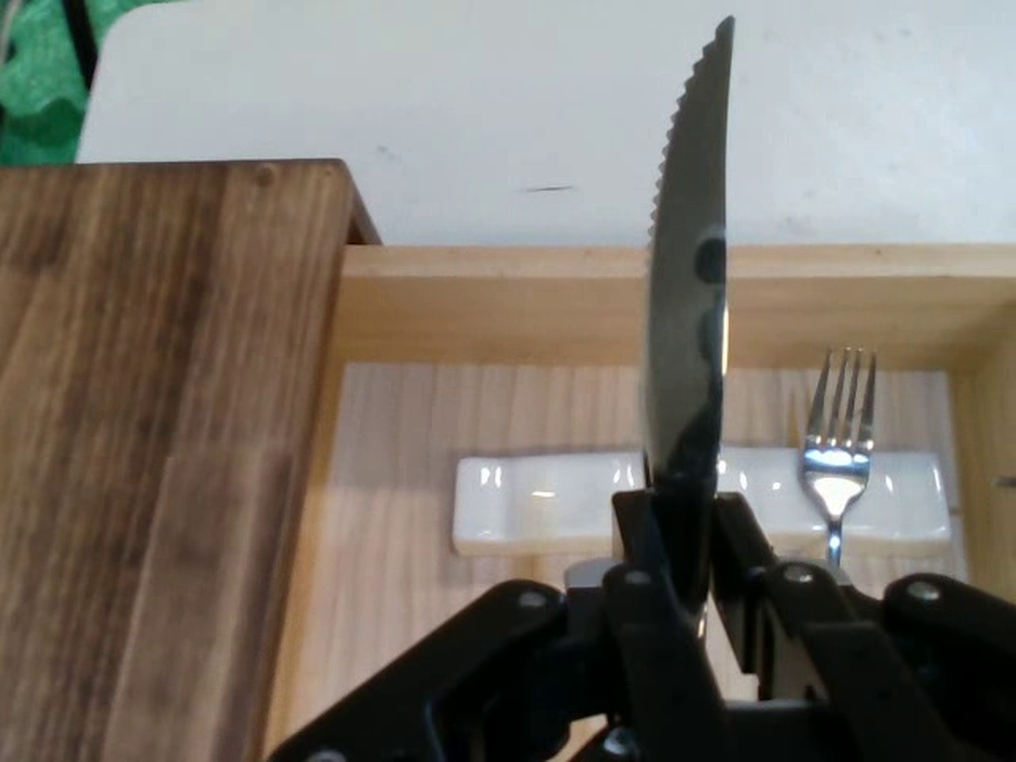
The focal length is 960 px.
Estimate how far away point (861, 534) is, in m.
0.405
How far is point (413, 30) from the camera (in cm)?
61.4
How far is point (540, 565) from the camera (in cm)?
43.5
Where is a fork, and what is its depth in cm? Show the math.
Position in the image: (837, 440)
Endpoints: (826, 523), (852, 350)
Size in pixels = √((852 − 826)² + (523 − 350)²) = 175 px
Real size ≈ 7.8 cm
Distance from the camera = focal length × real size / size in pixels = 960 × 7.8 / 175 = 42.8 cm
